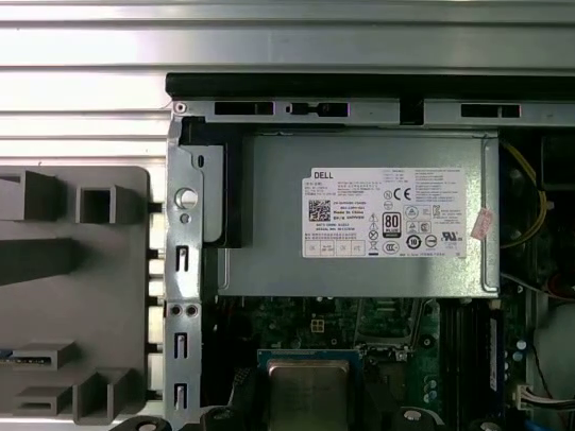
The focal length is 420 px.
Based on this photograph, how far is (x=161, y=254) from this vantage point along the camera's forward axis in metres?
0.358

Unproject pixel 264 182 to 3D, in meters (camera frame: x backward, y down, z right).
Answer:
(-0.199, -0.016, -0.011)

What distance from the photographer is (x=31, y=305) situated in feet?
1.142

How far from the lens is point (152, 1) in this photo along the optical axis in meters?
0.365

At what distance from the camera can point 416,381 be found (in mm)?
335

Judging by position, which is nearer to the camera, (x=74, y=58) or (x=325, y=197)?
(x=325, y=197)

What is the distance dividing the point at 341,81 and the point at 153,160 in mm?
221

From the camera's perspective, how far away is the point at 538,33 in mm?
363

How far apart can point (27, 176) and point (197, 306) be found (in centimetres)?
21.7

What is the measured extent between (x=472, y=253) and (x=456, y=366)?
17.5 cm

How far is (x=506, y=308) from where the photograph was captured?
0.338 m

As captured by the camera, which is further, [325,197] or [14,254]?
[14,254]

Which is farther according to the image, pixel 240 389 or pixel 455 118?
pixel 455 118

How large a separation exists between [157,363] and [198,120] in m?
0.242

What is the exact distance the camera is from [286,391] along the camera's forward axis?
148mm

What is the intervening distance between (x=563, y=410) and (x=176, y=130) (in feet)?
1.039

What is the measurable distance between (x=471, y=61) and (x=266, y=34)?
17.8 centimetres

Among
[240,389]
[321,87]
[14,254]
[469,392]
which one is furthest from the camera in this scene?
[469,392]

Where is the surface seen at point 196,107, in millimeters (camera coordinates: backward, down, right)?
(-191, -49, -42)

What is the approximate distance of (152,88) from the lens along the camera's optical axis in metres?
0.362

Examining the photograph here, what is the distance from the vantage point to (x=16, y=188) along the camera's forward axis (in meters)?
0.352

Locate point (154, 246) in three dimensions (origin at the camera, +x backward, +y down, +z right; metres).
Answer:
(-0.356, 0.027, -0.113)

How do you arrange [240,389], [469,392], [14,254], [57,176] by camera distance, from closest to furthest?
1. [240,389]
2. [14,254]
3. [469,392]
4. [57,176]
